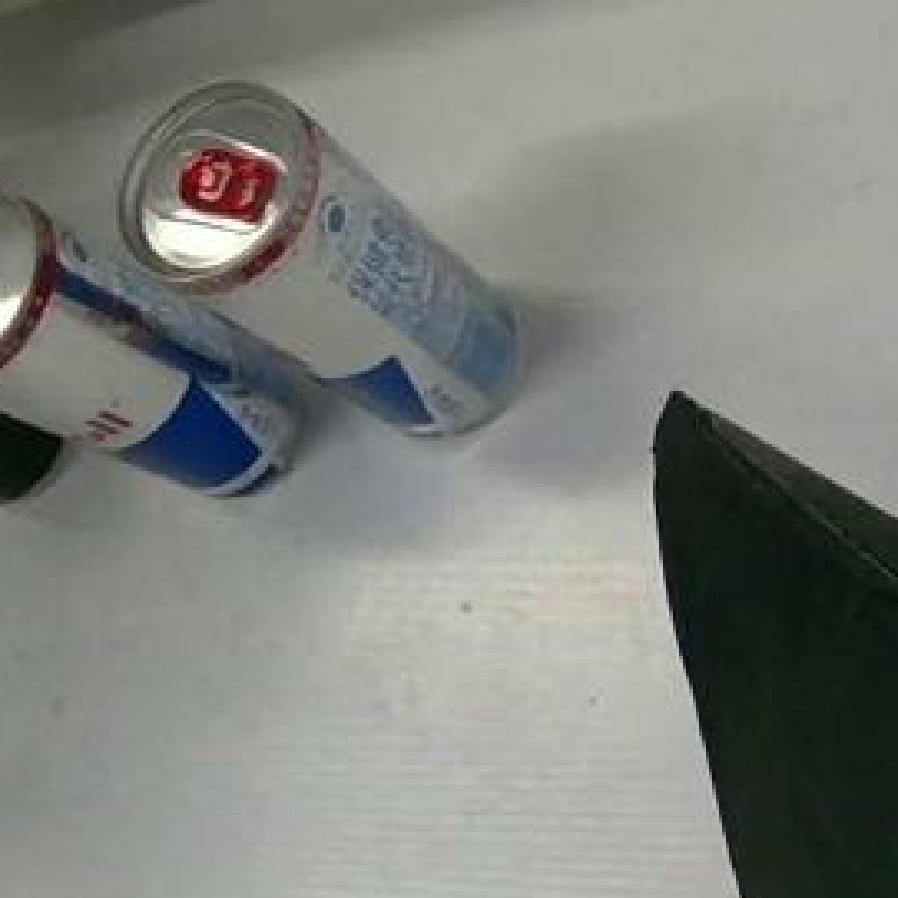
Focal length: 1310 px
1. will need to grip the silver-topped can seen at (246, 210), how wide is it
A: 82 millimeters
B: 47 millimeters
C: 27 millimeters
D: 142 millimeters
B
2. the depth at the blue-and-silver can seen at (4, 303)?
A: 318 millimeters
B: 686 millimeters
A
